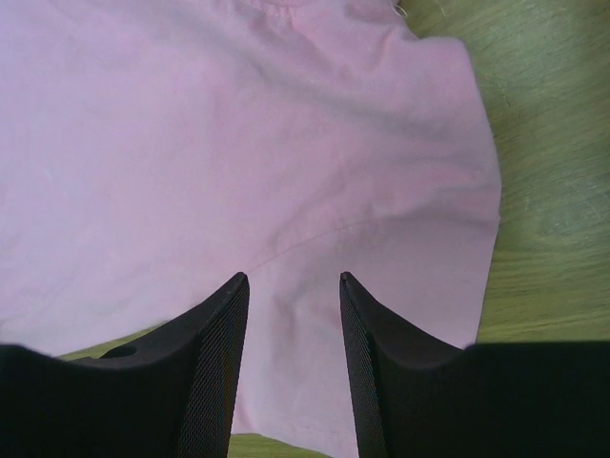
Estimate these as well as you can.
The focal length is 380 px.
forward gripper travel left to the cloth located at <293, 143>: 8 cm
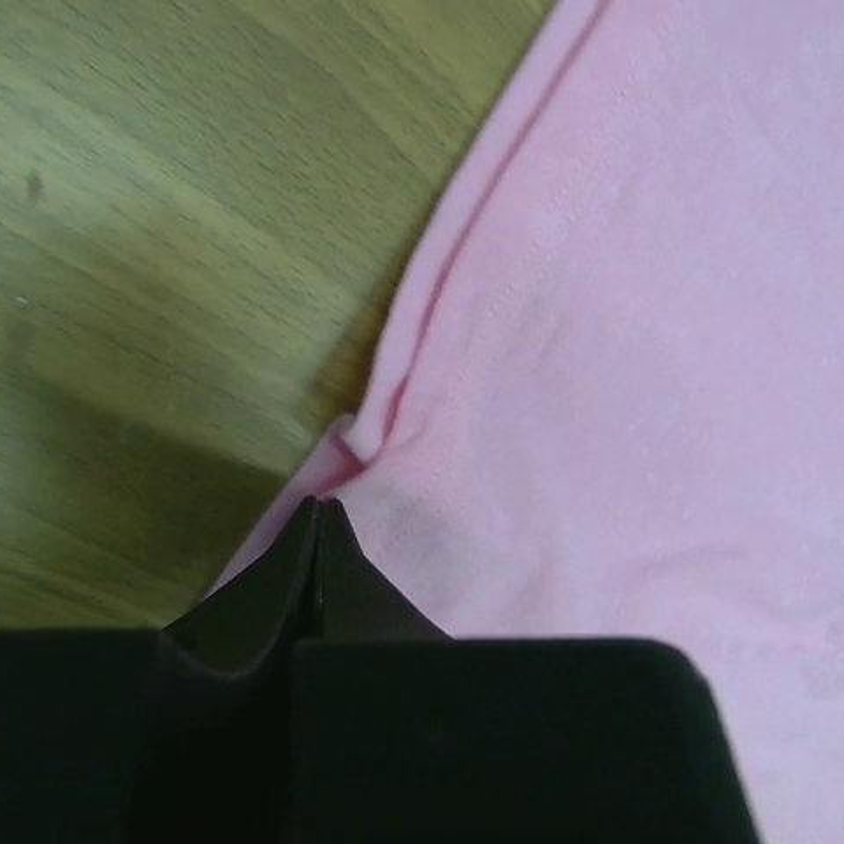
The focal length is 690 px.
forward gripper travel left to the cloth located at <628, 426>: 4 cm
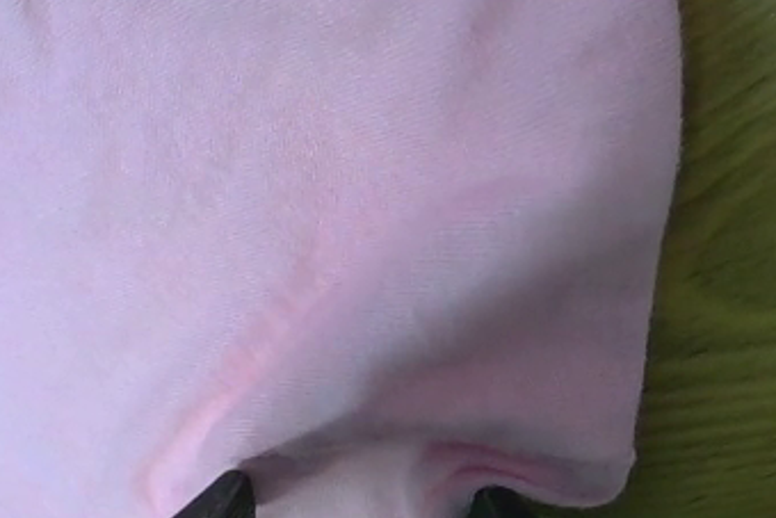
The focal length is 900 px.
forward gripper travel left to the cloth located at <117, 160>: 4 cm
